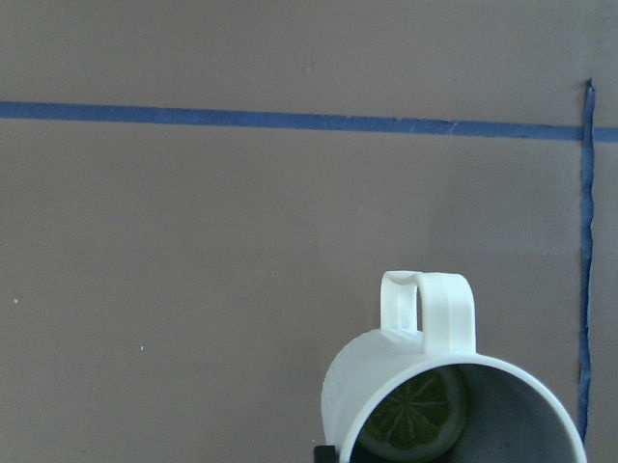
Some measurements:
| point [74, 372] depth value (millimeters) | 271 |
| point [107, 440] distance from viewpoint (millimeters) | 273 |
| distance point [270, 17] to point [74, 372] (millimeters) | 251 |
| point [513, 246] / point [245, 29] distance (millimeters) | 226 |
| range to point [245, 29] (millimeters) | 283 |
